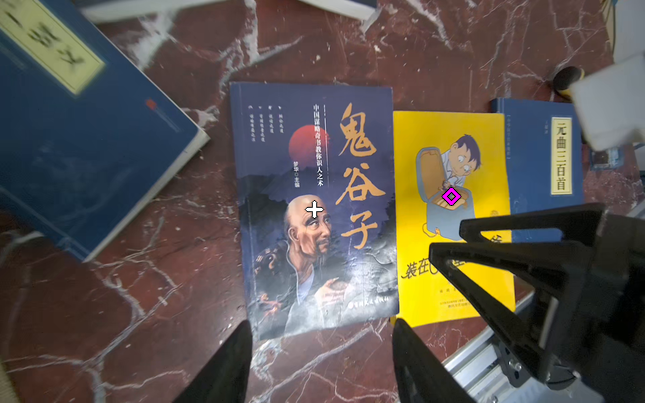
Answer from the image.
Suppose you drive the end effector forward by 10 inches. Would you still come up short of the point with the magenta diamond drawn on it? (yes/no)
No.

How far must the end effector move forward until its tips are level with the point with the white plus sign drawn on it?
4.8 inches ahead.

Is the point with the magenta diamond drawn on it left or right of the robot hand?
I'd say right.

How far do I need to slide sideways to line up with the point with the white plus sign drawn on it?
Close to 0.3 inches left.

